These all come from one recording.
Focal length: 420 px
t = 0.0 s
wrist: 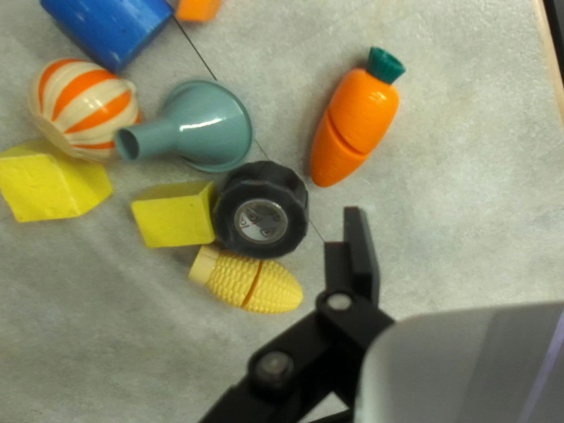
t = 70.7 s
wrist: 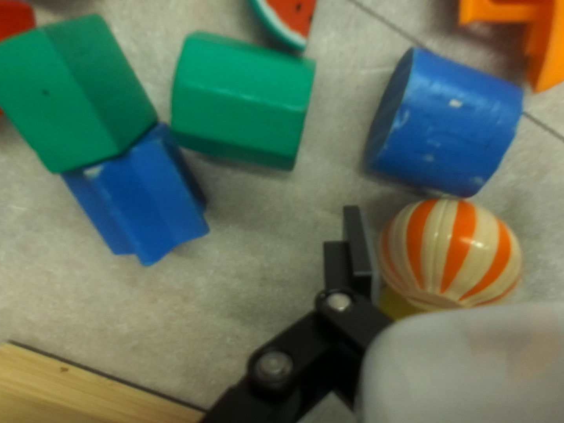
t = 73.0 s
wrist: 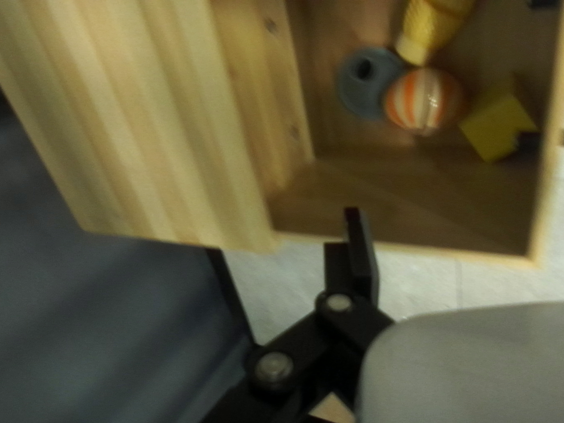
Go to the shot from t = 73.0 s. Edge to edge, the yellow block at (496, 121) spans 4.3 centimetres.
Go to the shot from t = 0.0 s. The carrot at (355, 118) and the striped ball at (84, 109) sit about 12.6 centimetres from each other.
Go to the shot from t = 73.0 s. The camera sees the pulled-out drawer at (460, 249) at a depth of 22.6 centimetres.
